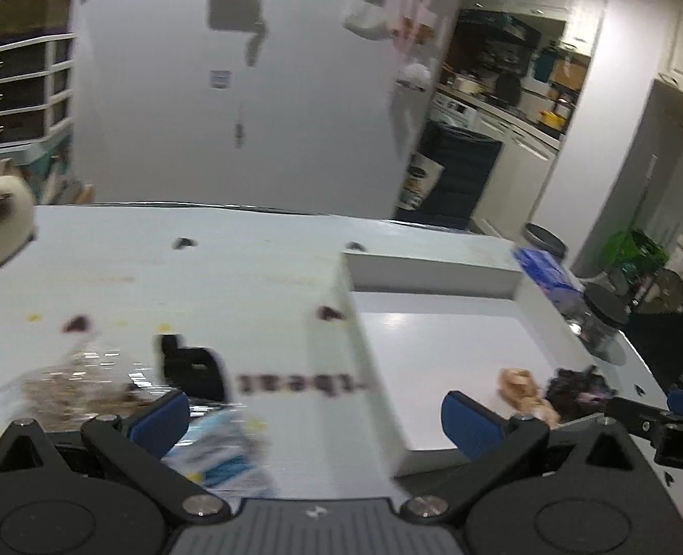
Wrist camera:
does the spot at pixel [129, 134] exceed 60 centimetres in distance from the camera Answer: yes
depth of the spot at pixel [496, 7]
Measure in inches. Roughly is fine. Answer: 87 inches
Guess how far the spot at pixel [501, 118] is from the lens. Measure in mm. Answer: 2268 millimetres
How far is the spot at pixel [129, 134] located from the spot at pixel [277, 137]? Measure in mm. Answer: 477 millimetres
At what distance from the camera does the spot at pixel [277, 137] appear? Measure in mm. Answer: 1142 millimetres
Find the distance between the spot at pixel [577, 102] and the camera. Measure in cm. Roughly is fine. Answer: 163 centimetres
